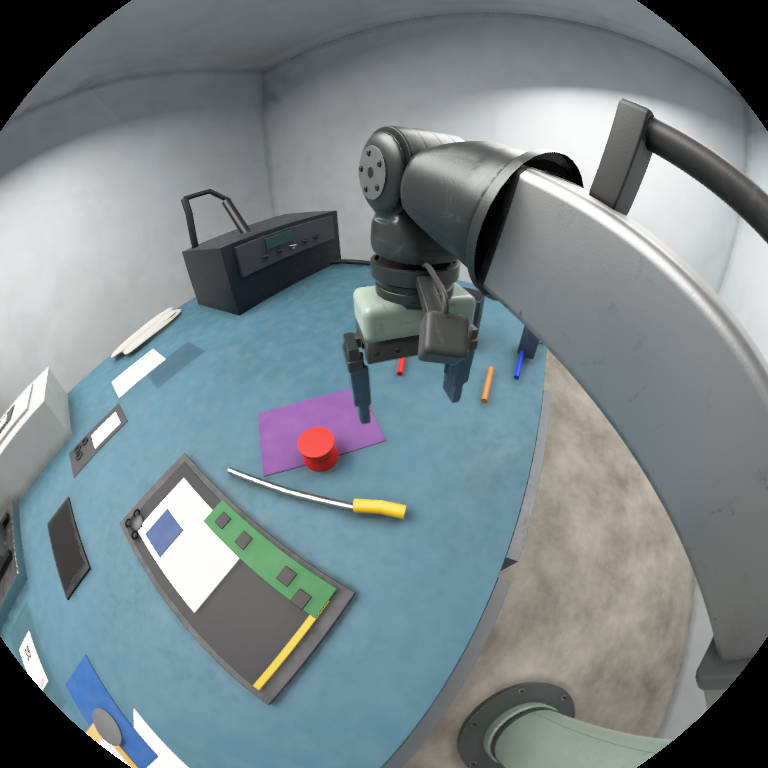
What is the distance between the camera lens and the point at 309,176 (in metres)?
2.147

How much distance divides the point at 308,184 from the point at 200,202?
1092 mm

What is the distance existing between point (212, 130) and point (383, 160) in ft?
10.166

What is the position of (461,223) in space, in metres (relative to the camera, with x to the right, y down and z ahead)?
(0.033, -0.068, 0.100)

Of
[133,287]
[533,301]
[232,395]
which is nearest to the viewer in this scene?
[533,301]

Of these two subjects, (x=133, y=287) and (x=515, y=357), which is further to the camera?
(x=133, y=287)

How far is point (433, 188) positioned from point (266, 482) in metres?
0.515

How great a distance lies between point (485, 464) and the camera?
503 millimetres

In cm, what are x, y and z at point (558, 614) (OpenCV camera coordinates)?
(73.3, 96.8, 70.6)

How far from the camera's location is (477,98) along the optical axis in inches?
43.99

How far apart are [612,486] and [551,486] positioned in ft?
1.421

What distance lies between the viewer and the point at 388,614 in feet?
1.016

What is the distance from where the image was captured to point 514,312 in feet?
0.339

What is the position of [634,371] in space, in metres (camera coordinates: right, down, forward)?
(0.079, -0.004, 0.062)

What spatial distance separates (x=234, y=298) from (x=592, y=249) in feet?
3.803

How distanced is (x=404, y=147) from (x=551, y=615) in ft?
4.674

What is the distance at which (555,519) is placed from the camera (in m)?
1.048

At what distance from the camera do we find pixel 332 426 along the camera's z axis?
22.92 inches

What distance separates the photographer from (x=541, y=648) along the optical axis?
0.610 metres

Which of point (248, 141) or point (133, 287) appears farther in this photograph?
point (248, 141)

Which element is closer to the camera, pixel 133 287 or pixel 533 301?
pixel 533 301

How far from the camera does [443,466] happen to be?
506 millimetres

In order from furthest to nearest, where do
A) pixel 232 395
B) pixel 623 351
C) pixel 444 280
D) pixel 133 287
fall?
pixel 133 287 > pixel 232 395 > pixel 444 280 > pixel 623 351
